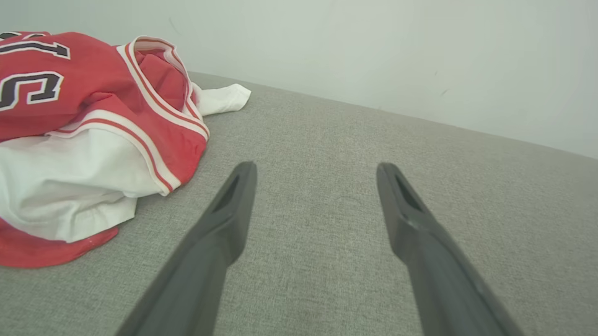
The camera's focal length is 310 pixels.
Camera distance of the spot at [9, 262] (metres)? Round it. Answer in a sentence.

In camera coordinates, the spot at [9, 262] has a depth of 0.19m.

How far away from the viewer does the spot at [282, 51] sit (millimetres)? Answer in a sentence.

Along the camera's viewing axis, the spot at [282, 51] is 598mm out.

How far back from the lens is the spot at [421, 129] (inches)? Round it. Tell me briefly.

The spot at [421, 129] sits 16in from the camera.

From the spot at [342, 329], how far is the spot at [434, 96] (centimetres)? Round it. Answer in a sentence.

The vector from the spot at [342, 329] to the spot at [434, 96] has a length of 56cm.

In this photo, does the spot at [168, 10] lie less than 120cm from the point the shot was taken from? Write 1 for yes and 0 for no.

1

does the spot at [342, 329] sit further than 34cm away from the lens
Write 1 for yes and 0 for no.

0

